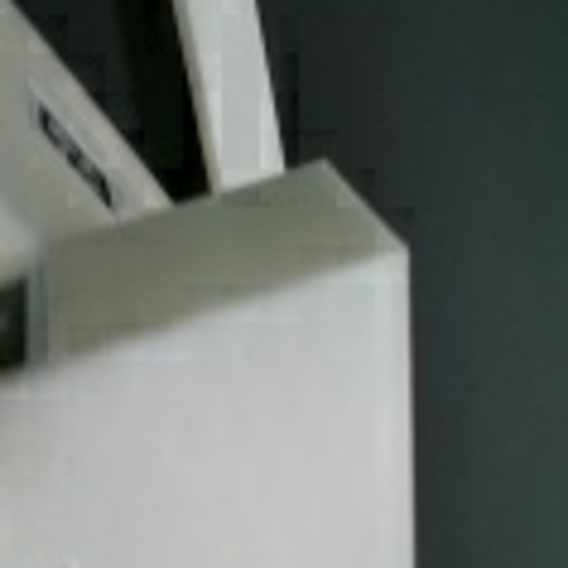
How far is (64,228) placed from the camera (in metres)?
0.133

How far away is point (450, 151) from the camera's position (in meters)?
0.292

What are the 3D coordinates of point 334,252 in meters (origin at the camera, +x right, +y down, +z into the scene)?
(0.007, -0.002, 0.107)

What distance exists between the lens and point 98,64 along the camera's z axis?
245 mm

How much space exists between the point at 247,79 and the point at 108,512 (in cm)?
14.0

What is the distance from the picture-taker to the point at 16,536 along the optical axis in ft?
0.313

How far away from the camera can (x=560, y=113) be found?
30.6 centimetres

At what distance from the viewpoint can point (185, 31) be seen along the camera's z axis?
0.222 metres

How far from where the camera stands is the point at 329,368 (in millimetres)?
105

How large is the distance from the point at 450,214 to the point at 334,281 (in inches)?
8.00

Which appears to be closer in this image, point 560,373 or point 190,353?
point 190,353

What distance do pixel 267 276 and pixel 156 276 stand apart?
17 millimetres

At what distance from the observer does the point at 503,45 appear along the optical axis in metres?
0.292

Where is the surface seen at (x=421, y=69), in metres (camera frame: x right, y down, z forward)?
(0.050, -0.044, 0.283)

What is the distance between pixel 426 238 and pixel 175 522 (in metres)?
0.208

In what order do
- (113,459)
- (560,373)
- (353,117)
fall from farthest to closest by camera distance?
1. (560,373)
2. (353,117)
3. (113,459)

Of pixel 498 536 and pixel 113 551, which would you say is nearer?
pixel 113 551

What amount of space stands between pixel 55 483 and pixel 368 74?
0.198 m

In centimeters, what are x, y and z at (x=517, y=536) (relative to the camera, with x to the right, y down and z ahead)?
(9.9, 6.0, 33.5)

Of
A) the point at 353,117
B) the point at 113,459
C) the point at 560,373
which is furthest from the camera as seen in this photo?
the point at 560,373

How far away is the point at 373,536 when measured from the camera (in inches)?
4.39

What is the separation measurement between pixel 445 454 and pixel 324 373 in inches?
8.75
